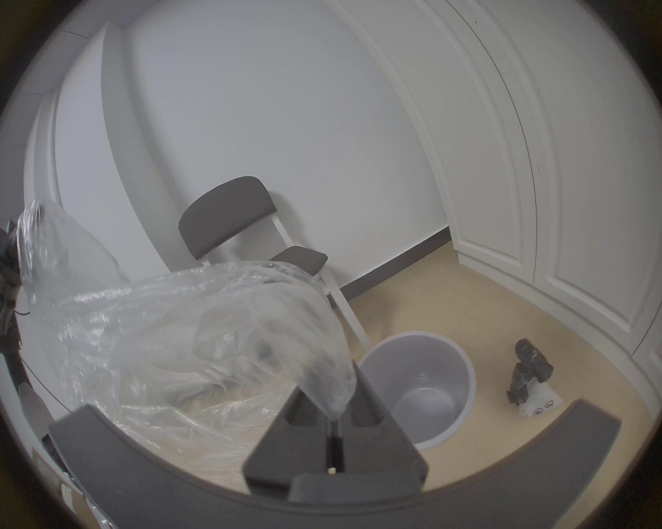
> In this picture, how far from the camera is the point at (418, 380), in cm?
39.1 cm
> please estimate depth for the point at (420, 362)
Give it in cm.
36.1 cm
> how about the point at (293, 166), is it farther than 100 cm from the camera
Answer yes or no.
no
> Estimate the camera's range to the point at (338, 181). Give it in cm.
76.9 cm
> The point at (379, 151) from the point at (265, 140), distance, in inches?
20.7 in
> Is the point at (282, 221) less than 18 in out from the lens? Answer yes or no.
no
